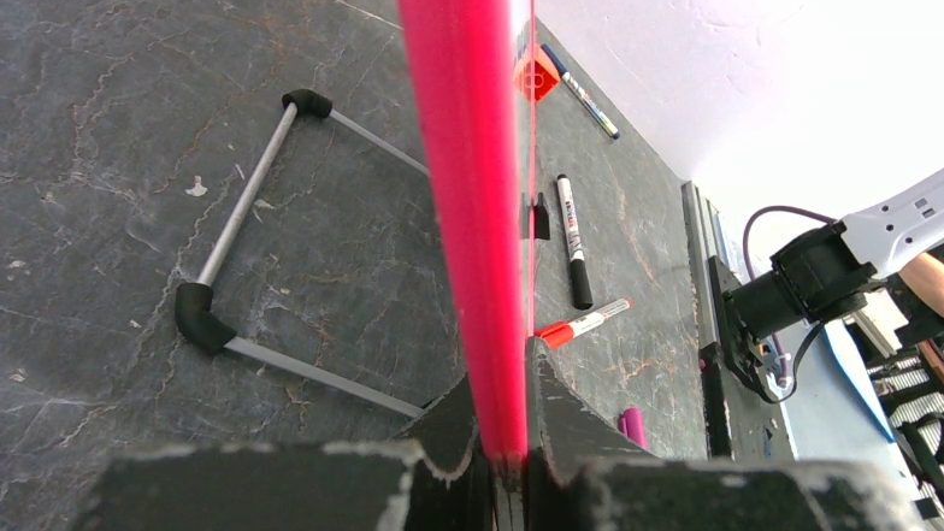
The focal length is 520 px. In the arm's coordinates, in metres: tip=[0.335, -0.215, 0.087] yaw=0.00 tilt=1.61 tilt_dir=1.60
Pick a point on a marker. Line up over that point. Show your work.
Marker: at (579, 276)
Where the gripper would land: (368, 450)
Gap right in the picture: about 0.134 m
Gap up in the picture: about 0.171 m
Picture right, in the arm's axes = (cos(yaw), sin(yaw)) = (cos(0.00), sin(0.00)) = (1.000, 0.000)
Picture up, in the arm's axes = (-sin(yaw), cos(yaw)) = (0.000, 1.000)
Move = gap right * picture right + gap up * picture up = 0.134 * (1.000, 0.000) + 0.171 * (0.000, 1.000) = (0.134, 0.171) m
Target = tip + move = (0.335, -0.215) + (0.134, 0.171) = (0.469, -0.044) m
Distance to move = sqrt(0.134^2 + 0.171^2) = 0.217 m
Lined up before moving (within 0.02 m)? 0.217 >= 0.02, so no
